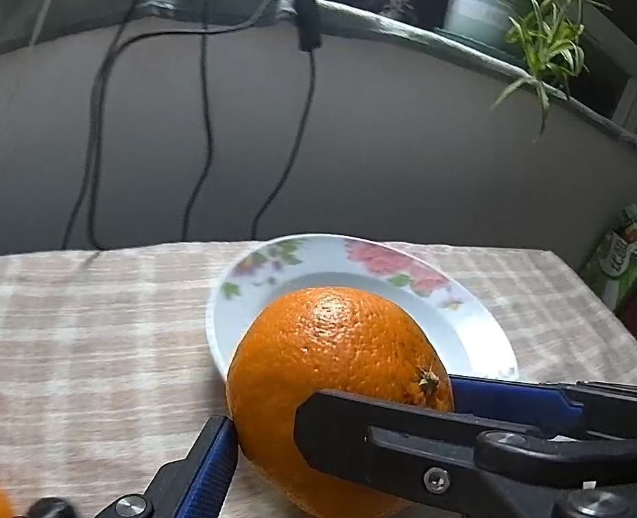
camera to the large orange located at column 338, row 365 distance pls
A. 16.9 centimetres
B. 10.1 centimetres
B

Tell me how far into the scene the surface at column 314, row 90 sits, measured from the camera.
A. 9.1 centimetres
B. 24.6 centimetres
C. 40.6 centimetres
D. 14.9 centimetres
C

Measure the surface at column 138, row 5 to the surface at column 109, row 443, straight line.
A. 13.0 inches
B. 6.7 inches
A

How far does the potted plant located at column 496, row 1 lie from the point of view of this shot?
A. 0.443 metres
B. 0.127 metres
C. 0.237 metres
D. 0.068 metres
A

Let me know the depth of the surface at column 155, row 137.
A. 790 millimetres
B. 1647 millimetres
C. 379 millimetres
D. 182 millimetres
C

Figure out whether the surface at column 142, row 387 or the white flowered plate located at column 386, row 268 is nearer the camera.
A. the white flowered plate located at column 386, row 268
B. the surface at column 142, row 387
B

